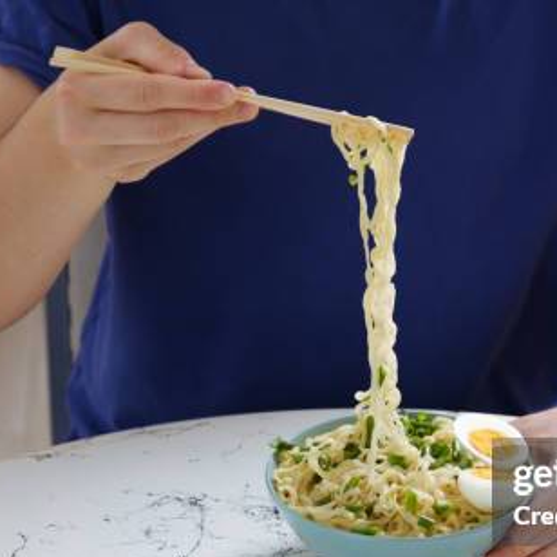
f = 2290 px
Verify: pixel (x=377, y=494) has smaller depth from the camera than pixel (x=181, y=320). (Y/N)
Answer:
Y
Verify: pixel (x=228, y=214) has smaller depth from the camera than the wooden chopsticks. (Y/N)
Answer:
N
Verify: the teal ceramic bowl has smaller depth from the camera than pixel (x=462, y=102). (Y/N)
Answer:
Y
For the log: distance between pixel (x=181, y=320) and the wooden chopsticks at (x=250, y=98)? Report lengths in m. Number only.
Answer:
0.31
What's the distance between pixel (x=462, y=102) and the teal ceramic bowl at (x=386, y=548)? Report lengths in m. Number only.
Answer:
0.37
